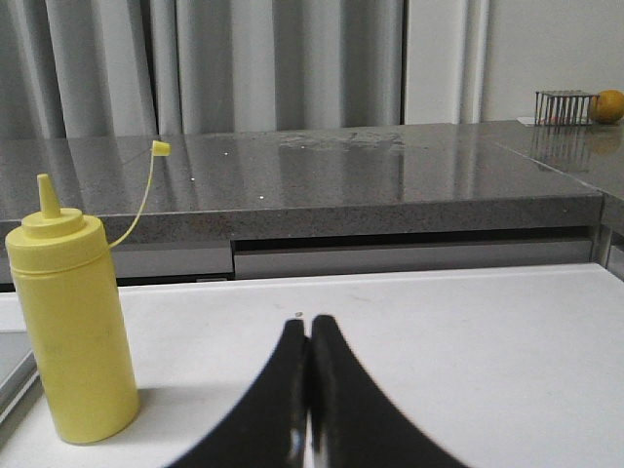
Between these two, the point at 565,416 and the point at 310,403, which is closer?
the point at 310,403

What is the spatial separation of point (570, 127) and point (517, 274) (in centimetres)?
60.1

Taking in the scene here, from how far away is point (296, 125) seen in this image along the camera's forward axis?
1216 millimetres

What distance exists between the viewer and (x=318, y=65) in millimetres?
1165

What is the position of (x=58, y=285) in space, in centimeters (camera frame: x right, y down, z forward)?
(-16.4, 4.1, 31.7)

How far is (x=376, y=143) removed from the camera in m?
0.945

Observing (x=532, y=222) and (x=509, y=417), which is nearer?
(x=509, y=417)

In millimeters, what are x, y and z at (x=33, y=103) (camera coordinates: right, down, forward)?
(-658, -284, 1159)

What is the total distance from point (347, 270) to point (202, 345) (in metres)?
0.221

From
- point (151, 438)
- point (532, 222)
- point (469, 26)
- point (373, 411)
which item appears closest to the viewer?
point (373, 411)

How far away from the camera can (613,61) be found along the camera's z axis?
1133mm

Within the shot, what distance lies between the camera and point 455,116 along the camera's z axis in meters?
1.158

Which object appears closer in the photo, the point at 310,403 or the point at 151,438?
the point at 310,403

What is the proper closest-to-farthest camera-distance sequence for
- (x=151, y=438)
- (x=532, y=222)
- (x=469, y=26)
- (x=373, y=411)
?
(x=373, y=411) → (x=151, y=438) → (x=532, y=222) → (x=469, y=26)

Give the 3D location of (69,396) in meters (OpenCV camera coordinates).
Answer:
(-0.172, 0.125, 0.349)

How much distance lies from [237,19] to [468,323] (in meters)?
0.917

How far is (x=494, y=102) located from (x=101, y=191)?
918 millimetres

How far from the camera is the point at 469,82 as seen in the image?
1.143 m

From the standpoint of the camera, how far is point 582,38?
1.115 metres

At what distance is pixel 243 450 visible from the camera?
0.210 ft

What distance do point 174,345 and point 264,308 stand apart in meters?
0.107

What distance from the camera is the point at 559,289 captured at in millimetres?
562

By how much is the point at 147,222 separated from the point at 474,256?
1.355ft
